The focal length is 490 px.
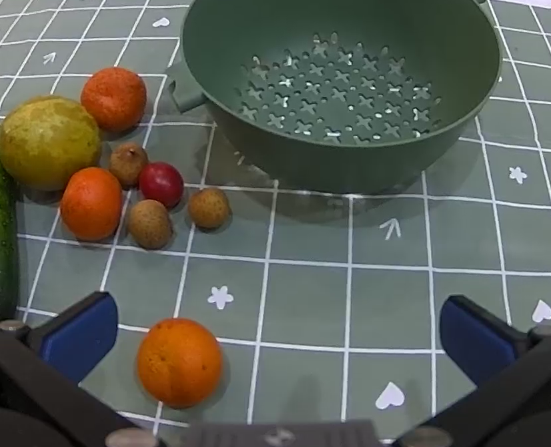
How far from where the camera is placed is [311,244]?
0.970 feet

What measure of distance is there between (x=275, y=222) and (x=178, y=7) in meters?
0.25

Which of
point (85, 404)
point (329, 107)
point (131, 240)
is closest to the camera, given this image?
point (85, 404)

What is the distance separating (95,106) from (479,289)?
273 mm

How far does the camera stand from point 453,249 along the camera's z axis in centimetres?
28.9

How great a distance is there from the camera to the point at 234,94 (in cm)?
34.8

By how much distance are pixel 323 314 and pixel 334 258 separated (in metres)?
0.04

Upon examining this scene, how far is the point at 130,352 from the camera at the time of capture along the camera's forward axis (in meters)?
0.27

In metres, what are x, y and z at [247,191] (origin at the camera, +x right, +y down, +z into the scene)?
(-0.017, -0.020, 0.316)

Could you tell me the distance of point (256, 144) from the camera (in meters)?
0.26

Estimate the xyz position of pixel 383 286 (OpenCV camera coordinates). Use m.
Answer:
(0.061, 0.037, 0.280)

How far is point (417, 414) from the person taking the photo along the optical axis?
243 mm

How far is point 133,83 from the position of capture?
0.32 metres

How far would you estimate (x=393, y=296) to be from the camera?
0.28 meters

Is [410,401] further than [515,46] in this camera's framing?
No

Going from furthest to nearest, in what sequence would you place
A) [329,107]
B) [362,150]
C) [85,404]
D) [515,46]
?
[515,46] → [329,107] → [362,150] → [85,404]

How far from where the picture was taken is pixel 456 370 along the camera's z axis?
253 mm

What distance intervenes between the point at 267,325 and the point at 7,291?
151 mm

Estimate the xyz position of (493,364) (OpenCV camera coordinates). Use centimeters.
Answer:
(4.9, 3.2, 10.2)

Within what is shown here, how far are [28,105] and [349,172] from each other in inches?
7.93

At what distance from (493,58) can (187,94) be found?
181 millimetres

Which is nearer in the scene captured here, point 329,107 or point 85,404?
point 85,404

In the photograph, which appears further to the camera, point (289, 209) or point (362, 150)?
point (289, 209)
